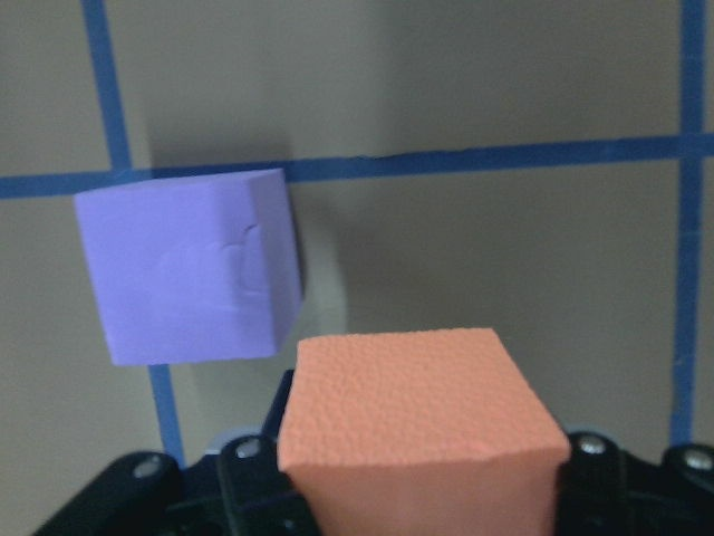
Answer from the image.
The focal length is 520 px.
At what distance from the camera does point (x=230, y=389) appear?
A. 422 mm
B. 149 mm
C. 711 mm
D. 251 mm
D.
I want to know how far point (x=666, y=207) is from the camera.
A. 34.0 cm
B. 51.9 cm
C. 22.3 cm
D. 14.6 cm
C.
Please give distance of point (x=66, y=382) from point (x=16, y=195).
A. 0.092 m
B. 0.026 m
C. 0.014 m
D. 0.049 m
A.
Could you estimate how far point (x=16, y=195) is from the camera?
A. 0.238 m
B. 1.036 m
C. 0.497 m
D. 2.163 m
A.
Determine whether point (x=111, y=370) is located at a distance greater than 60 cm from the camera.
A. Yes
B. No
B.
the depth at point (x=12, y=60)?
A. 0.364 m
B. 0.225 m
B.
